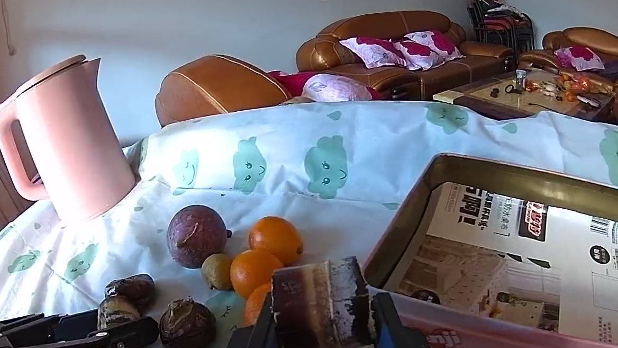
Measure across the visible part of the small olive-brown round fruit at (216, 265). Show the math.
Real span: about 2.5 cm
Opposite edges: (216, 253), (216, 288)
Span in pixels = 288 - 253 = 35 px
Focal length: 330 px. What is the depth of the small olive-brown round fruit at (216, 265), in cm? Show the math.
Distance = focal length * real span / span in pixels = 330 * 2.5 / 35 = 23.6 cm
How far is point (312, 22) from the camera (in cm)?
244.6
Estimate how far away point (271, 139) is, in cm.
33.2
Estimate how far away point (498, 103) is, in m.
1.356
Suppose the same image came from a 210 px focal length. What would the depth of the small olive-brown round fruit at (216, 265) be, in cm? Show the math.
Distance = focal length * real span / span in pixels = 210 * 2.5 / 35 = 15.0 cm
